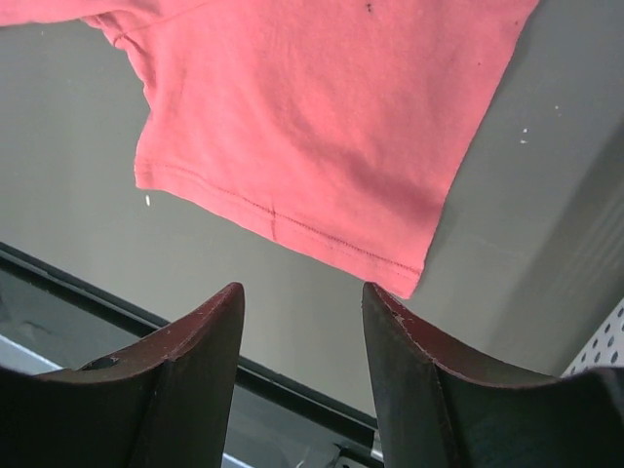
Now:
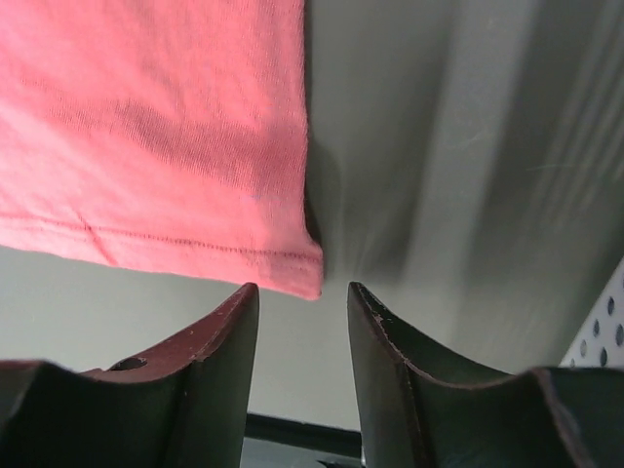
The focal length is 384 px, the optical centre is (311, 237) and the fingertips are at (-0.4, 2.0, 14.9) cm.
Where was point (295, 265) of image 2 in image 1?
[401, 273]
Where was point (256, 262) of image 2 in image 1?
[376, 265]
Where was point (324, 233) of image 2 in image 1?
[430, 258]
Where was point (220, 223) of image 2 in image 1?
[366, 233]
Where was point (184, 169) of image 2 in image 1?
[370, 196]
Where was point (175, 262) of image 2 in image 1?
[318, 250]
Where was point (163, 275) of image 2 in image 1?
[305, 257]
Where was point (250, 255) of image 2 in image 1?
[374, 259]
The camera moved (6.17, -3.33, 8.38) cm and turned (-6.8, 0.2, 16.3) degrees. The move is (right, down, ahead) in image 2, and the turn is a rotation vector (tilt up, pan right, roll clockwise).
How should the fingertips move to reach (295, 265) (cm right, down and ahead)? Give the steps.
Same point in image 1: (401, 273)
Lens distortion: small
With the camera's turn undone = (401, 273) rotated by (6.8, -0.2, -16.3) degrees = (400, 201)
Shift in x = 400 − 295 = 105 px
Pixels from centre = 400 − 311 = 89 px
Depth = (focal length × move right − pixels from centre × move ahead) ÷ shift = (384 × 6.17 − 89 × 8.38) ÷ 105 = (2369.28 − 745.82) ÷ 105 = 1623.46 ÷ 105 = 15.5 cm
Right of the camera = (x − centre x) × depth ÷ focal length = (295 − 311) × 15.5 ÷ 384 = -0.6 cm
Down from the camera = (y − centre y) × depth ÷ focal length = (265 − 237) × 15.5 ÷ 384 = 1.1 cm
Offset = (right, down, depth) − fingertips = (-0.6, 1.1, 15.5) − (-0.4, 2.0, 14.9) = (-0.2, -0.9, 0.6) cm
Between the fingers? maybe
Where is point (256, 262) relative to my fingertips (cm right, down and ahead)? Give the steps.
Same point in image 1: (376, 265)
Lens distortion: small
With the camera's turn undone = (376, 265) rotated by (6.8, -0.2, -16.3) degrees = (374, 201)
Shift in x = 374 − 256 = 118 px
Pixels from centre = 374 − 311 = 63 px
Depth = (focal length × move right − pixels from centre × move ahead) ÷ shift = (384 × 6.17 − 63 × 8.38) ÷ 118 = (2369.28 − 527.94) ÷ 118 = 1841.34 ÷ 118 = 15.6 cm
Right of the camera = (x − centre x) × depth ÷ focal length = (256 − 311) × 15.6 ÷ 384 = -2.2 cm
Down from the camera = (y − centre y) × depth ÷ focal length = (262 − 237) × 15.6 ÷ 384 = 1.0 cm
Offset = (right, down, depth) − fingertips = (-2.2, 1.0, 15.6) − (-0.4, 2.0, 14.9) = (-1.8, -1.0, 0.7) cm
Between the fingers? maybe
